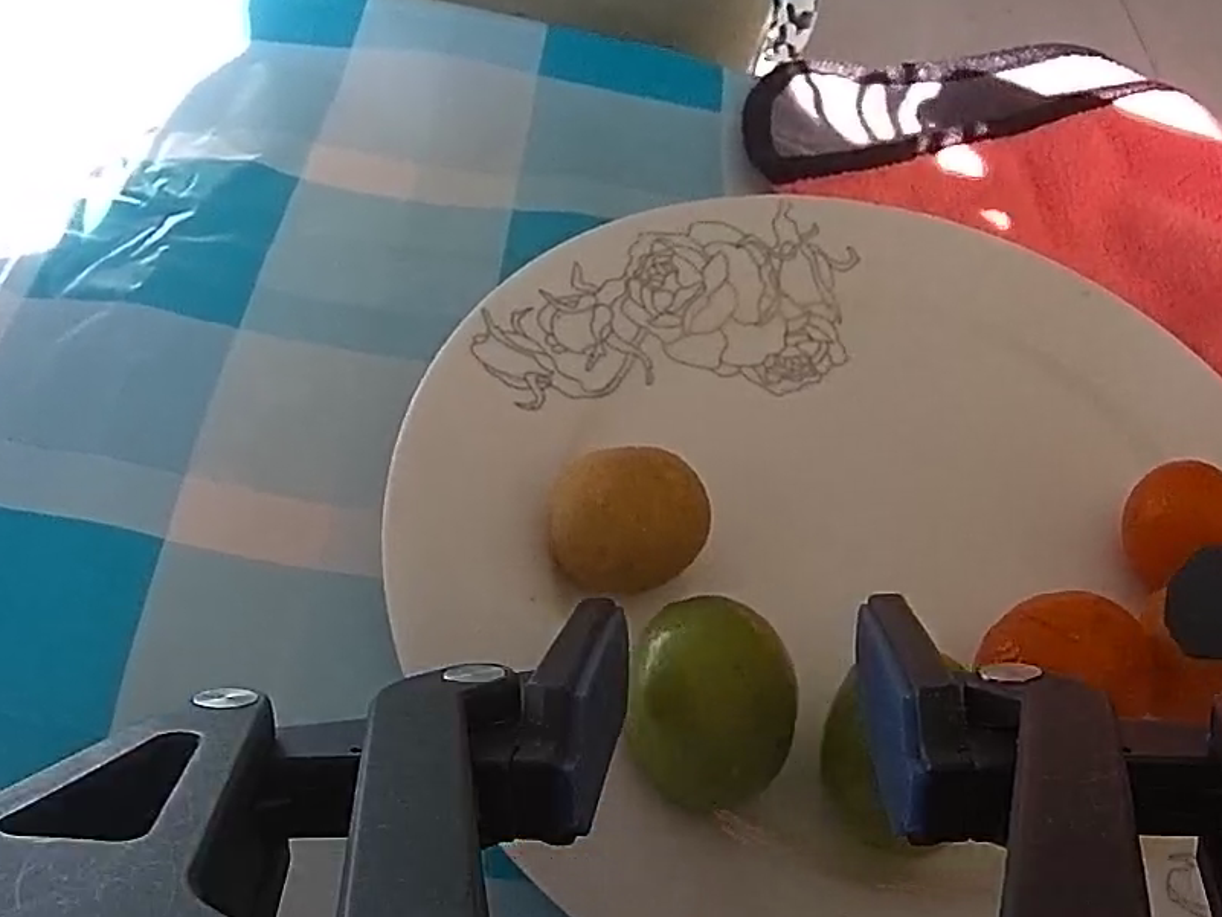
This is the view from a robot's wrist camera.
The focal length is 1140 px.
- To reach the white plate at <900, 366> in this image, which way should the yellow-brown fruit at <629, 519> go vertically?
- up
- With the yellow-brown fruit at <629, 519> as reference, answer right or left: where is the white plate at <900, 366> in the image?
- right
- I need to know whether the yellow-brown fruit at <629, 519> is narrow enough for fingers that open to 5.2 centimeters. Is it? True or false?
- true
